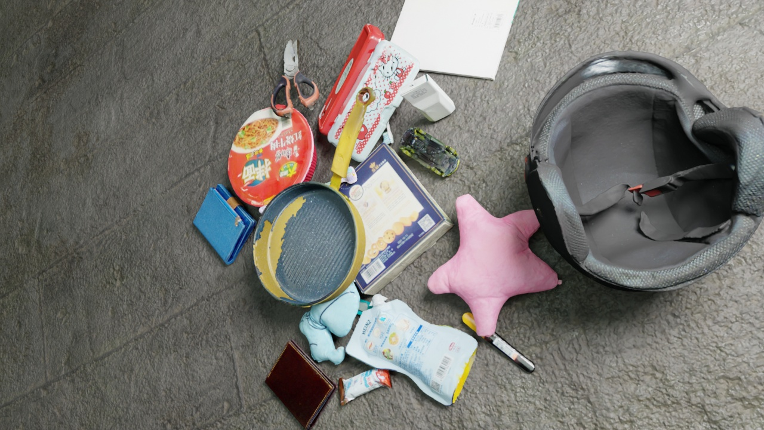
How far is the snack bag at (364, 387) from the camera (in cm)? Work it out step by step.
Endpoints: (339, 392), (390, 378)
Actual span ≈ 8.4 cm
Span in pixels = √((390 − 339)² + (392 − 378)²) = 53 px
Focal length ≈ 550 px
Distance = focal length × actual span / span in pixels = 550 × 8.4 / 53 = 87.2 cm
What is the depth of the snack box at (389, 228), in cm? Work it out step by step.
Endpoints: (355, 282), (444, 210)
Actual span ≈ 18.7 cm
Span in pixels = √((444 − 355)² + (282 − 210)²) = 114 px
Distance = focal length × actual span / span in pixels = 550 × 18.7 / 114 = 90.2 cm
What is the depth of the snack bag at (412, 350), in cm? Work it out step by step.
Endpoints: (358, 320), (468, 376)
Actual span ≈ 18.6 cm
Span in pixels = √((468 − 358)² + (376 − 320)²) = 123 px
Distance = focal length × actual span / span in pixels = 550 × 18.6 / 123 = 83.2 cm
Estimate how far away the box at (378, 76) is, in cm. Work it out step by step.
Endpoints: (391, 43), (335, 146)
Actual span ≈ 19.8 cm
Span in pixels = √((391 − 335)² + (146 − 43)²) = 117 px
Distance = focal length × actual span / span in pixels = 550 × 19.8 / 117 = 93.1 cm
